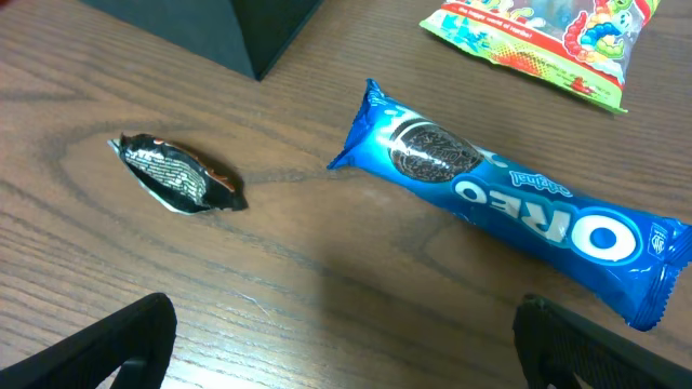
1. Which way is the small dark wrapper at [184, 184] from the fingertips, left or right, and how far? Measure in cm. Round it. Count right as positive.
-9
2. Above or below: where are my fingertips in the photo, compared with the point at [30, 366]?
above
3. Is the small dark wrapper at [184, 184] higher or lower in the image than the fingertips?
higher
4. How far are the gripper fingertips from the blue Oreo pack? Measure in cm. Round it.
15
